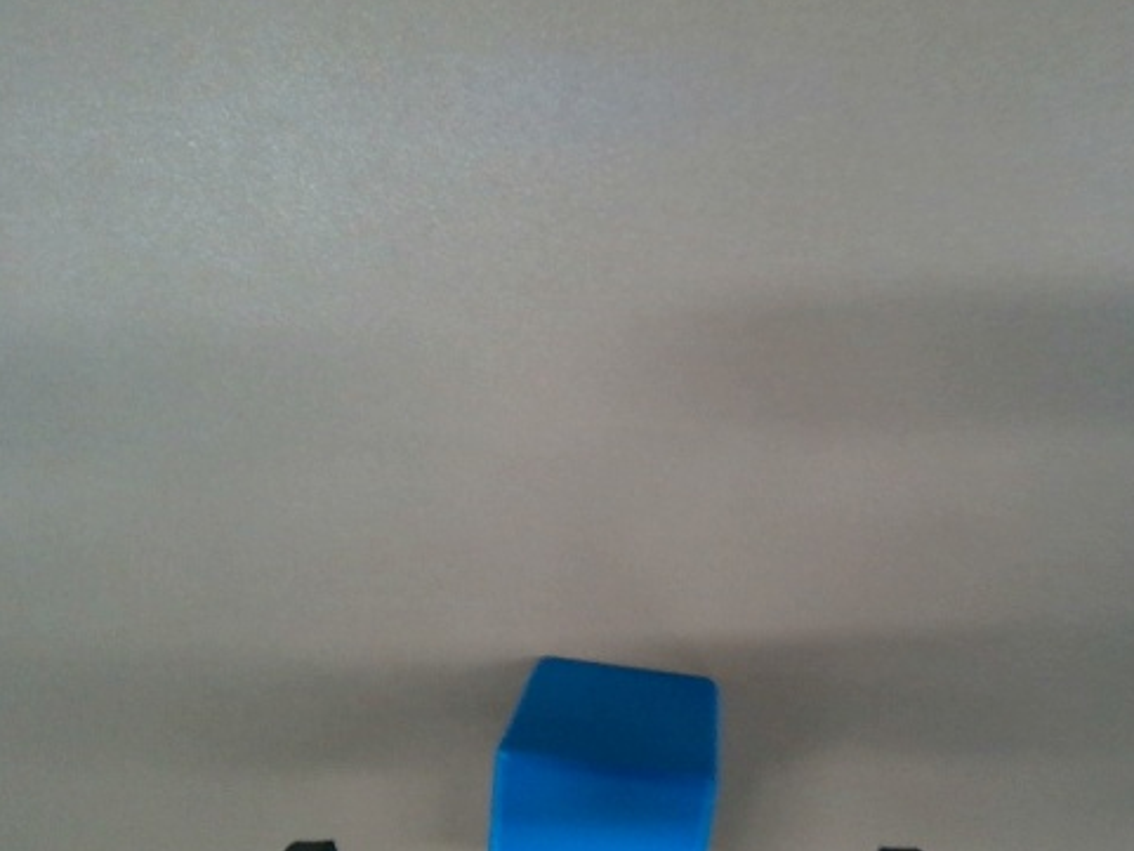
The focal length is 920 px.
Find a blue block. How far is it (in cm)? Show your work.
Position in the image: (607, 764)
Endpoints: (494, 790), (711, 819)
Apparent size = √((711 − 494)² + (819 − 790)²) = 219 px
Physical size ≈ 4.9 cm
Depth = focal length × physical size ÷ apparent size = 920 × 4.9 ÷ 219 = 20.6 cm
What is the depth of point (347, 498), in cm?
23.4
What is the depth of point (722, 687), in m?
0.246
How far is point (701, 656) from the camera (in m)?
0.243
